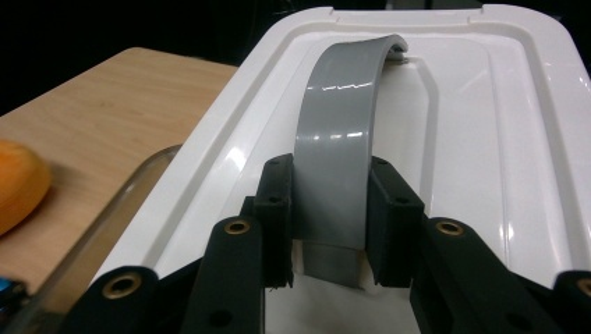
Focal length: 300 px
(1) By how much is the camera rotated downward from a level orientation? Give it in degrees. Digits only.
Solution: 46
